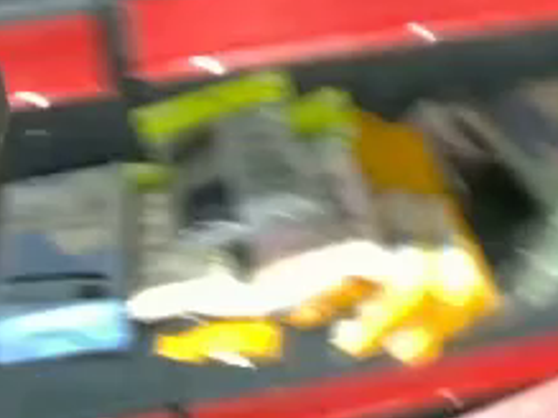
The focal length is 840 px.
**Question:** The surface at x=549, y=358 is how far from the camera? Roughly is fine.
**Answer:** 655mm

**Question:** Based on this photo, what's the distance between the surface at x=436, y=294 and the surface at x=536, y=294? Roughly is fine.
**Answer:** 78mm

**Question:** Estimate depth: the surface at x=67, y=368. Roughly is fine.
**Answer:** 675mm

**Question:** i need the depth for the surface at x=19, y=386
Roughly is fine.
**Answer:** 670mm

**Question:** The surface at x=536, y=294 is how far from the camera? Roughly is fine.
**Answer:** 651mm

**Question:** What distance separates the surface at x=549, y=358 from the surface at x=115, y=393? Roughly is fine.
**Answer:** 333mm

